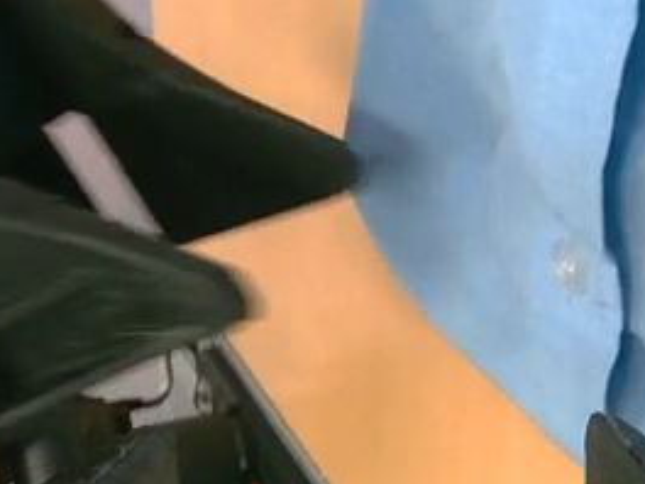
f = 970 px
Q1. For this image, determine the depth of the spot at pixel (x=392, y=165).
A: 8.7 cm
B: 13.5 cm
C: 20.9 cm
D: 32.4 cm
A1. D

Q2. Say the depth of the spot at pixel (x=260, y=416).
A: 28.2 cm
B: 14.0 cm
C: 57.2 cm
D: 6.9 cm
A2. C

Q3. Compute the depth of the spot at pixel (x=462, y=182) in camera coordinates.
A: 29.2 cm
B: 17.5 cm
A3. A

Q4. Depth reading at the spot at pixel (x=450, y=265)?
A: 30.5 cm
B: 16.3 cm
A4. A

